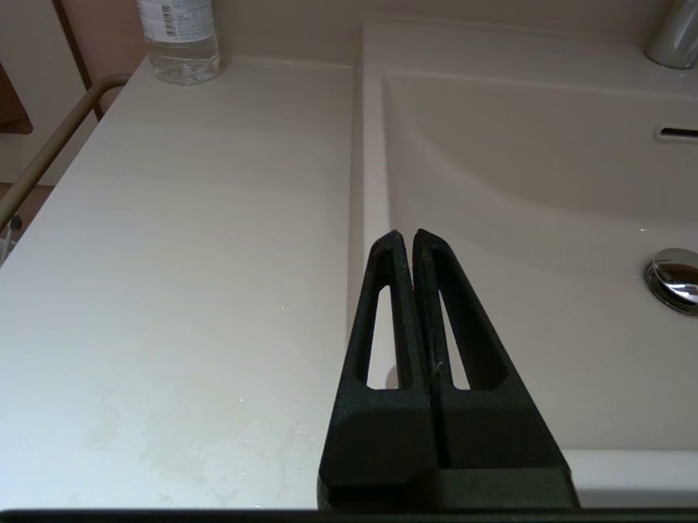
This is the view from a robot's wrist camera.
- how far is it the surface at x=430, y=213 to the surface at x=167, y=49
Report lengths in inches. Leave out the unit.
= 11.4
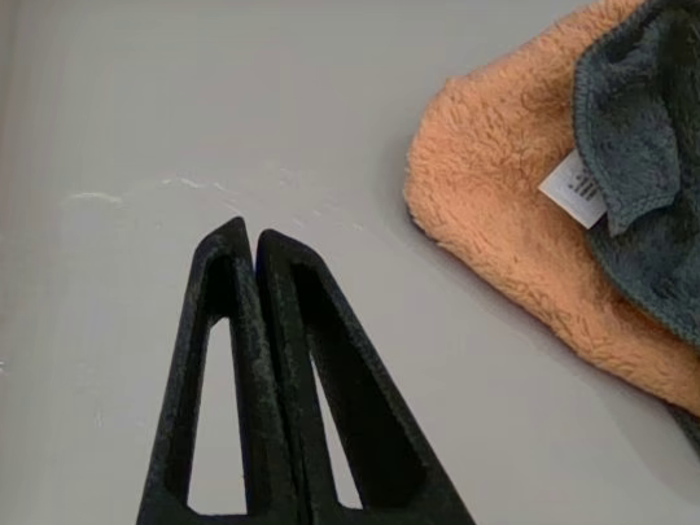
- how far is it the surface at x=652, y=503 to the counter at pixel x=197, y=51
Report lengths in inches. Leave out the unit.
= 8.4
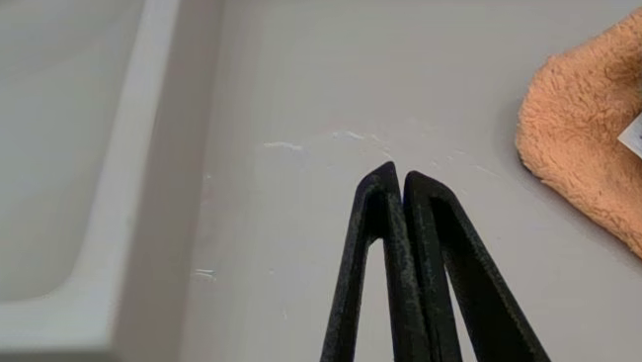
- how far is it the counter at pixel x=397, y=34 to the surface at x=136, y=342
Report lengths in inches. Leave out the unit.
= 7.7
